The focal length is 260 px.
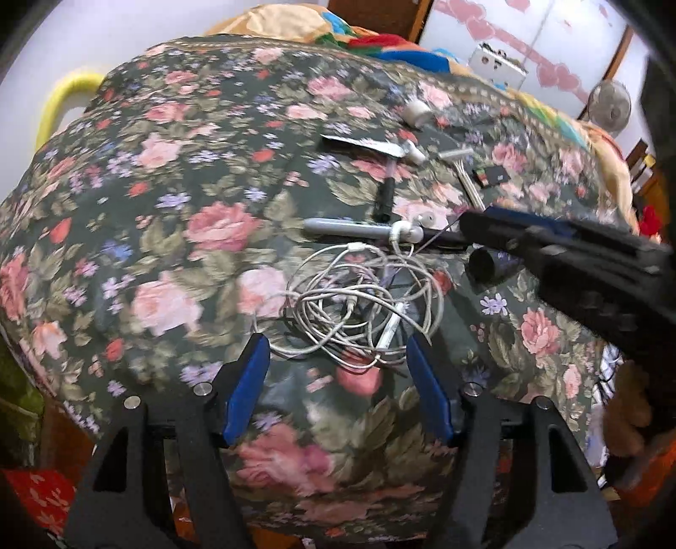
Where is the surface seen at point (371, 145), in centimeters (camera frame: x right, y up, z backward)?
(3.1, 11.9, -22.2)

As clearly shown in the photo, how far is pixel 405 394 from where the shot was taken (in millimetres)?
131

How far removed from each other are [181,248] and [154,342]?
67 mm

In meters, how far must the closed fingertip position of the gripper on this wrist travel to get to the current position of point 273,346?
0.04

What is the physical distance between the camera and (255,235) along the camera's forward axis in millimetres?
167

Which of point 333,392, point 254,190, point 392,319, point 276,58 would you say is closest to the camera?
point 333,392

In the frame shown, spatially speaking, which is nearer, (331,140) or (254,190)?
(254,190)

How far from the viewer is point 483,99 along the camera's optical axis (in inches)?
11.59

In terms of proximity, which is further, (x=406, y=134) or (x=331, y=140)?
(x=406, y=134)

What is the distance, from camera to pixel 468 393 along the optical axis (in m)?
0.07

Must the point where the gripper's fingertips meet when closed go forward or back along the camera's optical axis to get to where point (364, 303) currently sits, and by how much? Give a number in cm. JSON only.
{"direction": "forward", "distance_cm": 2.7}

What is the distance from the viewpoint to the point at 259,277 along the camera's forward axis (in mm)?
151

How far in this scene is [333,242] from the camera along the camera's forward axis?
17.6 cm

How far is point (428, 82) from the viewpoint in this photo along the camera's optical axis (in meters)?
0.31

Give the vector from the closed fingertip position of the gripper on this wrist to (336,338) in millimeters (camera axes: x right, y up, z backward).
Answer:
(-1, -2, -10)

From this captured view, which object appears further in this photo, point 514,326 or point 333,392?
point 514,326

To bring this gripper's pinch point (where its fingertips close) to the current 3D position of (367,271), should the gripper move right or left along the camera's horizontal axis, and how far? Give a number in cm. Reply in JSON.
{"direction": "right", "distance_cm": 1.9}

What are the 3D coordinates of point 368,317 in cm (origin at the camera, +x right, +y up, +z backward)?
(1.8, -2.7, -15.2)

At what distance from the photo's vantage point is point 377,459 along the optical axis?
11.4 cm

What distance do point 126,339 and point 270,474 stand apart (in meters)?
0.12

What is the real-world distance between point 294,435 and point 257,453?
0.03m

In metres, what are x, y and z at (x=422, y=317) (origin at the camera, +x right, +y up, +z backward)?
(0.054, -0.029, -0.159)

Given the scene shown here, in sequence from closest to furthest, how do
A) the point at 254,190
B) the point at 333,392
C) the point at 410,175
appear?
the point at 333,392, the point at 254,190, the point at 410,175

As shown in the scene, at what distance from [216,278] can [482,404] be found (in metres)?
0.15

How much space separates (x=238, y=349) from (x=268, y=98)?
0.31 metres

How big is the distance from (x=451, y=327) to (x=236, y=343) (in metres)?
0.13

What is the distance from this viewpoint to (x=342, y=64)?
0.29 metres
